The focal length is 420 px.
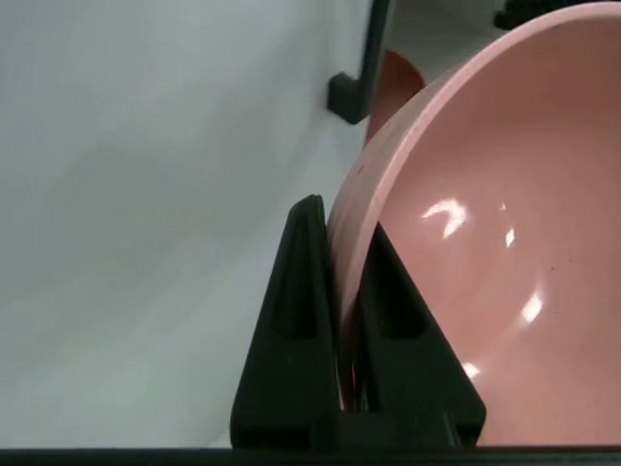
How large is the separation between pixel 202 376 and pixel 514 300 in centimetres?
23.4

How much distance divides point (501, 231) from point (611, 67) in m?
0.07

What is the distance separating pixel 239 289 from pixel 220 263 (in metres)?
0.04

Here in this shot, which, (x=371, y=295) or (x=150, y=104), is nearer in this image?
(x=371, y=295)

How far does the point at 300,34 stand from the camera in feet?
0.50

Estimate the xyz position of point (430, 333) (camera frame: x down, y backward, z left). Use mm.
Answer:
(18, -77, -22)

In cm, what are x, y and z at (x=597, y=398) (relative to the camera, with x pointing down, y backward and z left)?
(6.4, -16.5, -11.1)

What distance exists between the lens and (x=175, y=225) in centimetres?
17.4

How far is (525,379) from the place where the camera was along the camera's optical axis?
173 millimetres

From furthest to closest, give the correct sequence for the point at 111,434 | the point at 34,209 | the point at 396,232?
the point at 111,434
the point at 396,232
the point at 34,209

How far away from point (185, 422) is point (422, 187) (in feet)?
1.06

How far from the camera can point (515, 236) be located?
17.5 centimetres

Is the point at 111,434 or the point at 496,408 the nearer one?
the point at 496,408

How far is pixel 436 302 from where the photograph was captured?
17.0 centimetres

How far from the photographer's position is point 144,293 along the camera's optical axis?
19.0 centimetres

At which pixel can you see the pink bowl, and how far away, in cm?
(537,220), 17.3 cm

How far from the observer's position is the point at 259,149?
0.18 m

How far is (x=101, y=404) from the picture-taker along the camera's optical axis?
233 millimetres
